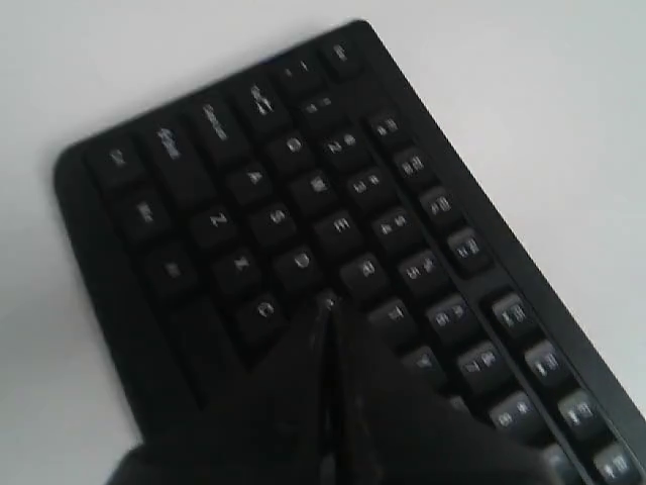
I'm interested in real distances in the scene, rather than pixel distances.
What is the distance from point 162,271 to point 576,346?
14.6 cm

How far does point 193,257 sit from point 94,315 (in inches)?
1.78

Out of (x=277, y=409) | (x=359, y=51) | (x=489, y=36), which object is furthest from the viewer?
(x=489, y=36)

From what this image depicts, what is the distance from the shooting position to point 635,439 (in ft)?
0.543

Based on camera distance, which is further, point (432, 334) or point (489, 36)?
point (489, 36)

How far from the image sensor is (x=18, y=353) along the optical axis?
0.180 m

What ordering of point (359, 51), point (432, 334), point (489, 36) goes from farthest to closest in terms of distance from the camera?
point (489, 36) → point (359, 51) → point (432, 334)

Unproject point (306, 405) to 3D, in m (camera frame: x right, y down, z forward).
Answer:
(-0.002, 0.026, 0.070)

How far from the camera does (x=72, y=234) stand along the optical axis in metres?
0.182

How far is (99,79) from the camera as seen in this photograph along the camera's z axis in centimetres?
21.2

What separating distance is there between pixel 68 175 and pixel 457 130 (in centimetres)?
15.9

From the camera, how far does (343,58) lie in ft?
0.662

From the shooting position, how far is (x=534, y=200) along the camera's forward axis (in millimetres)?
213

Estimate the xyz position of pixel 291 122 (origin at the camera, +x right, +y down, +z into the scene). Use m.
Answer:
(-0.012, -0.039, 0.192)

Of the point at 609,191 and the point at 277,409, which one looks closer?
the point at 277,409

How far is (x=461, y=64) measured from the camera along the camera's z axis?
0.229 meters

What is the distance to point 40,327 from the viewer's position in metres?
0.182

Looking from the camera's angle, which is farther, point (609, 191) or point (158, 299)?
point (609, 191)

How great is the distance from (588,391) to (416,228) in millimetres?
79

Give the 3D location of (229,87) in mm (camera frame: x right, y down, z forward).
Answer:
(-36, -53, 196)

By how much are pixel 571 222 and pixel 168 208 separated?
0.539 ft

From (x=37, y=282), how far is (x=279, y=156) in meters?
0.101

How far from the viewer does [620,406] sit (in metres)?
0.168
